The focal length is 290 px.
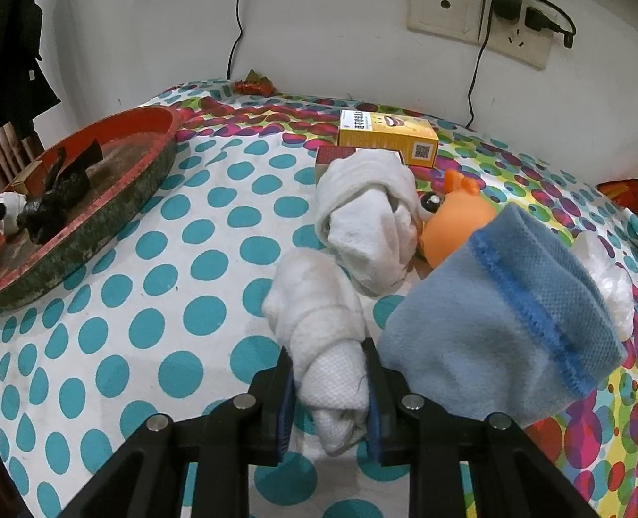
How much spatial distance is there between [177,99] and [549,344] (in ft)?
1.599

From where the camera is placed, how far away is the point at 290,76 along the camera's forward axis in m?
0.373

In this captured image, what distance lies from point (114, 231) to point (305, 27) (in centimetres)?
35.0

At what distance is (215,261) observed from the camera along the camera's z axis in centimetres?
16.7

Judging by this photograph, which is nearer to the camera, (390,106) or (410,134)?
(410,134)

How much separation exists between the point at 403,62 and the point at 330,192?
27.1 cm

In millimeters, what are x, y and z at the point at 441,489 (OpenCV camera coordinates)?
(25, 48, 42)

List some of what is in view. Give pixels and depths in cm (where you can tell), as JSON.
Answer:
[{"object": "yellow box", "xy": [387, 137], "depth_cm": 22.2}, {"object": "white rolled sock", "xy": [318, 316], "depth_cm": 9.5}, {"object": "blue cloth", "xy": [498, 335], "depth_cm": 5.6}, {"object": "orange toy", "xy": [455, 226], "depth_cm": 12.2}, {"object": "socket", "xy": [474, 14]}]

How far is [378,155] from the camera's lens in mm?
159

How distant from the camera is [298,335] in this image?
94mm

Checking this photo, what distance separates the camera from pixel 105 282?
0.155 metres

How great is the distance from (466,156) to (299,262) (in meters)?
0.244

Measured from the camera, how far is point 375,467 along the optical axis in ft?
0.303

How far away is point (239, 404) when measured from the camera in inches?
2.92

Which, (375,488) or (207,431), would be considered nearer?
(207,431)

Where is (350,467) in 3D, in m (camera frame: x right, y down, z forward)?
(0.012, 0.083, 0.093)

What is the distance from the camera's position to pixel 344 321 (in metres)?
0.097
